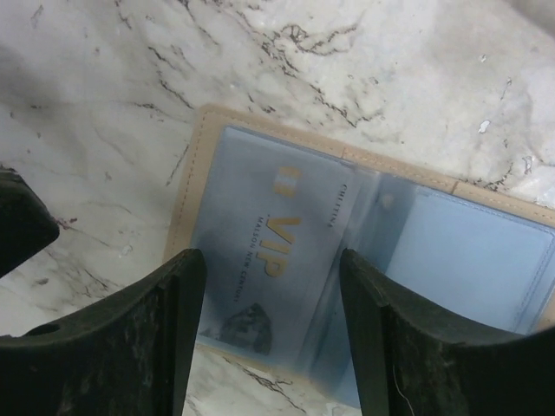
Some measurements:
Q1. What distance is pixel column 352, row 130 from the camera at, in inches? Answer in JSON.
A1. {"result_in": 5.6}

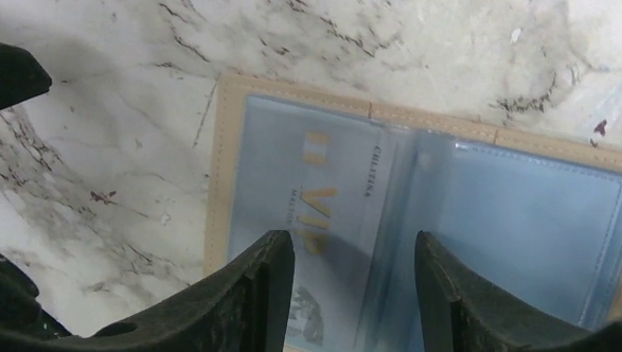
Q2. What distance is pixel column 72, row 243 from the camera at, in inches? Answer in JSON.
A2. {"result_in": 8.9}

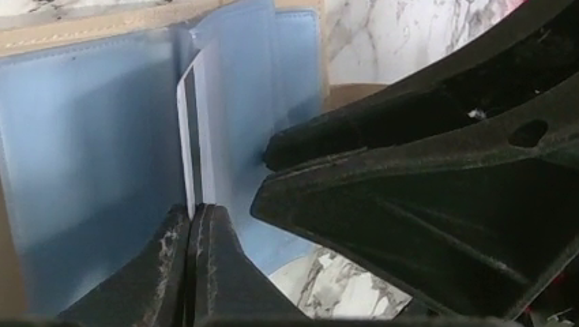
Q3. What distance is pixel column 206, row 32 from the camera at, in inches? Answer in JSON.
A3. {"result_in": 6.7}

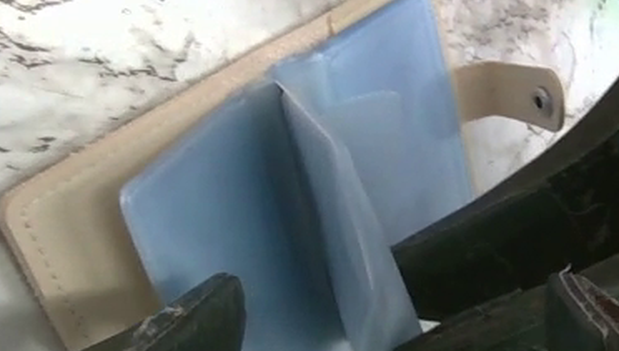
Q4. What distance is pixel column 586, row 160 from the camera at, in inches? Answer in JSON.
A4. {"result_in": 7.5}

